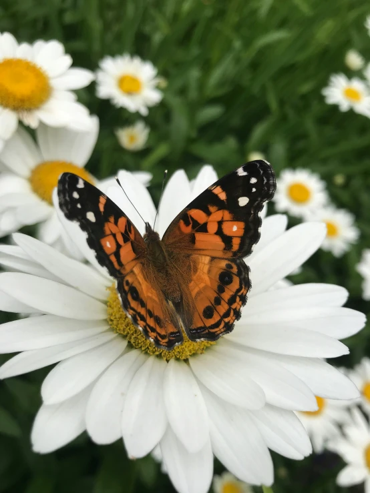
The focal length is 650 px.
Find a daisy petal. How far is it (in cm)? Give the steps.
Position in the image: (145, 409)
Edge pixels: (137, 456), (153, 357)
Size in pixels = sqrt((153 - 137)**2 + (456 - 357)**2) = 100 px
Real size ~ 2.0 cm
Distance = focal length * real size / size in pixels = 650 * 2.0 / 100 = 13.0 cm
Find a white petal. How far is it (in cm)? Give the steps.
Position in the image: (287, 340)
Edge pixels: (231, 332), (347, 349)
Size in pixels = sqrt((347 - 231)**2 + (349 - 332)**2) = 117 px
Real size ~ 2.5 cm
Distance = focal length * real size / size in pixels = 650 * 2.5 / 117 = 13.9 cm
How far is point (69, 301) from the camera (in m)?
0.140
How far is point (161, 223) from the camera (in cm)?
16.4
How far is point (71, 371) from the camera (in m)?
0.131
